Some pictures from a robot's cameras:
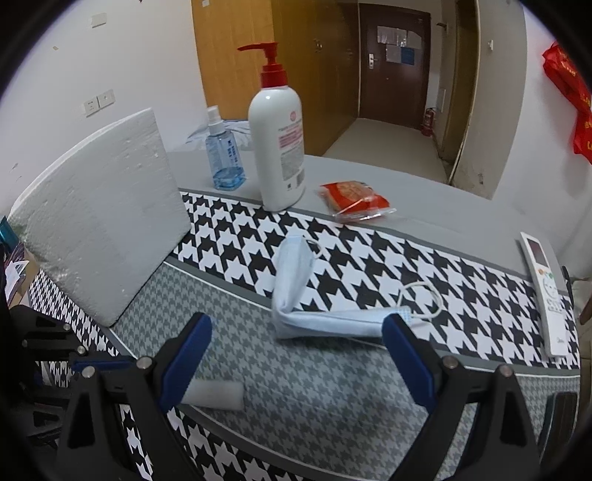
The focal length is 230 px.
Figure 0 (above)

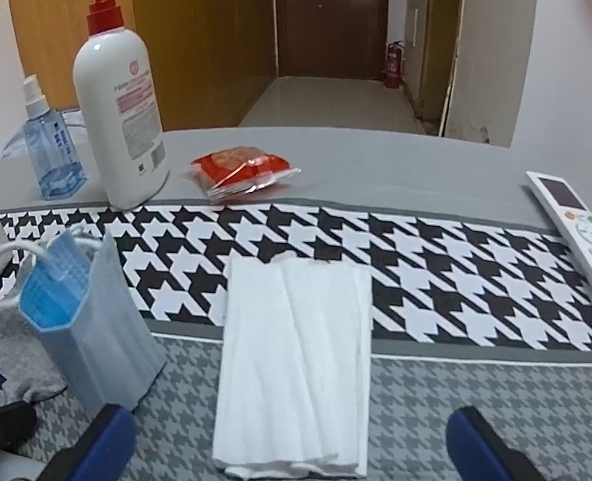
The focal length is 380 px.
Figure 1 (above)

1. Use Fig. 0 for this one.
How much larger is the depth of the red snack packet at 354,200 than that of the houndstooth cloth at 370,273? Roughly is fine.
4 cm.
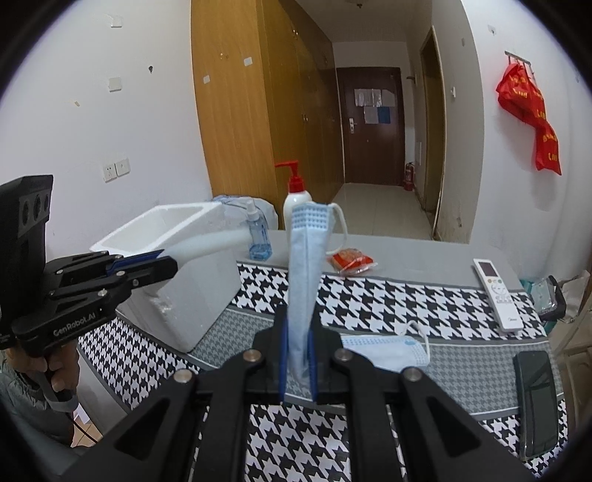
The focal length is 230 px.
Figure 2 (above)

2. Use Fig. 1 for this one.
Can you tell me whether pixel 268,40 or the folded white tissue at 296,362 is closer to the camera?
The folded white tissue at 296,362.
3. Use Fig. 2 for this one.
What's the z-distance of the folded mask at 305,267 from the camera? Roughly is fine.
10 cm.
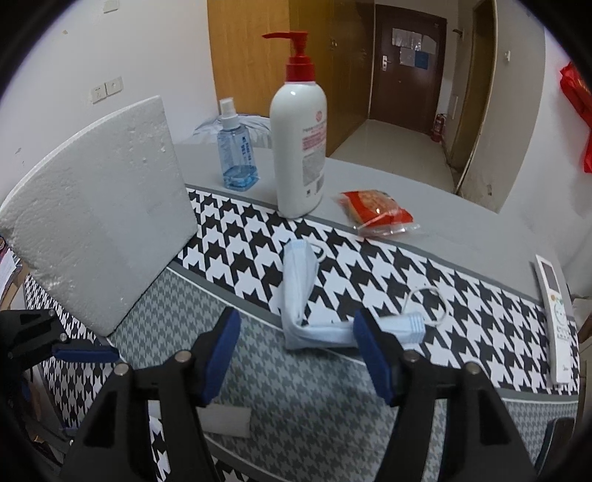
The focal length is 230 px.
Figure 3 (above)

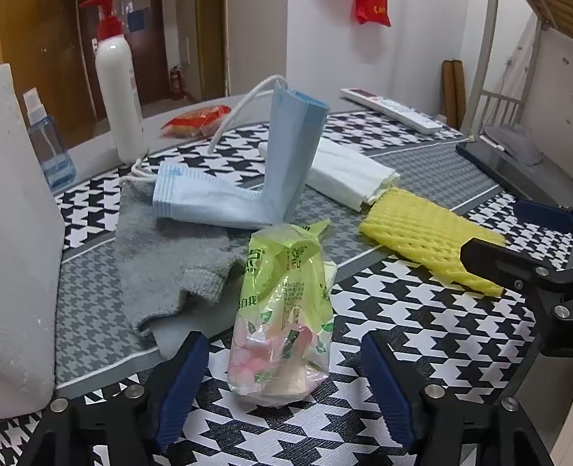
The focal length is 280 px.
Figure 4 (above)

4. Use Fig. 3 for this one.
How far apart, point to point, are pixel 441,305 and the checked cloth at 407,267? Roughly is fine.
5 cm.
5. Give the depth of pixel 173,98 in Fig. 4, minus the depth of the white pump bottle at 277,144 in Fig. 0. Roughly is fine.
288 cm.
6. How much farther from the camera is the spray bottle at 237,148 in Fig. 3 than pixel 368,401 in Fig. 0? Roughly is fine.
13 cm.
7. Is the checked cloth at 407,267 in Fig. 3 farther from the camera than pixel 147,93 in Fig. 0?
No.
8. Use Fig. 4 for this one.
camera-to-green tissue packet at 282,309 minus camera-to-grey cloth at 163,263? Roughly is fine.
-6 cm.
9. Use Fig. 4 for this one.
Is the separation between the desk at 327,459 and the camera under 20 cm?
Yes.
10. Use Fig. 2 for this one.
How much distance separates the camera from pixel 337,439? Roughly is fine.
17 cm.
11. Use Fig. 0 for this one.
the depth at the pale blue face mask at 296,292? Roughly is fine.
16 cm.
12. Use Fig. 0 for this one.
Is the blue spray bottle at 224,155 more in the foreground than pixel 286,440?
No.
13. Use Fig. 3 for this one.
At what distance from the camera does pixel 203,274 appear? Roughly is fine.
21 cm.
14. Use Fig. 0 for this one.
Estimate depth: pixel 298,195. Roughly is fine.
29 cm.
